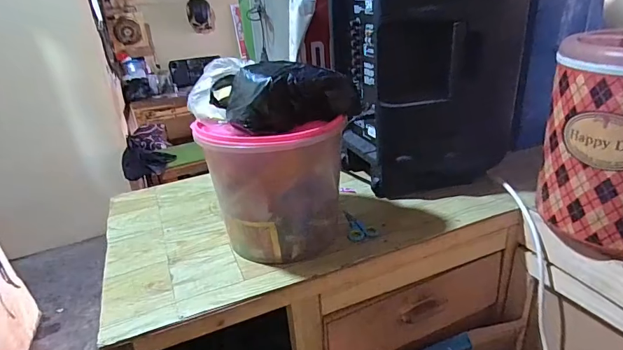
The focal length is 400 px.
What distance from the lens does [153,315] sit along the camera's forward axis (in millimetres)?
610

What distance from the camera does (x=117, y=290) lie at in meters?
0.666

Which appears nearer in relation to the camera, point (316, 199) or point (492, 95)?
point (316, 199)

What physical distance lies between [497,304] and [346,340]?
0.379m

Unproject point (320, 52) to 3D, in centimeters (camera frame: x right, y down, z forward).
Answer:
(3.0, -39.4, 129.3)

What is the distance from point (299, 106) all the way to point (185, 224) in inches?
16.24

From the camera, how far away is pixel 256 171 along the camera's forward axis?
0.660 meters

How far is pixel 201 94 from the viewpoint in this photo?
2.254 feet

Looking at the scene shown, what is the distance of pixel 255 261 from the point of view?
714 mm

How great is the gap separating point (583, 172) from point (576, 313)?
0.985ft

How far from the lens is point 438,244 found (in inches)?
29.62

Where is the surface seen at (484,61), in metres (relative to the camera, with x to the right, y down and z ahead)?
(0.327, -0.215, 0.764)

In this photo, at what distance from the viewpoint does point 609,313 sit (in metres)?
0.693

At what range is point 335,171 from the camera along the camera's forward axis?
2.363ft

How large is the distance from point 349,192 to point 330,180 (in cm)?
21.9

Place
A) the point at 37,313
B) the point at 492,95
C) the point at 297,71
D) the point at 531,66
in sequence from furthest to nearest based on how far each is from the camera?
the point at 37,313 → the point at 531,66 → the point at 492,95 → the point at 297,71

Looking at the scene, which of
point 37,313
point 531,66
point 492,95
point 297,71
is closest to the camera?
point 297,71

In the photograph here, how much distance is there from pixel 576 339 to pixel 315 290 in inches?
20.77

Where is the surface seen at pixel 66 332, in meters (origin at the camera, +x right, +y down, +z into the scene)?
(-1.307, 0.843, 2.149)

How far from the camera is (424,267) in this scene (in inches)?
29.67

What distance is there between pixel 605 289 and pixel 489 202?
240 mm

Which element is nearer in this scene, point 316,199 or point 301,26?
point 316,199

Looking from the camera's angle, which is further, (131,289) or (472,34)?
(472,34)
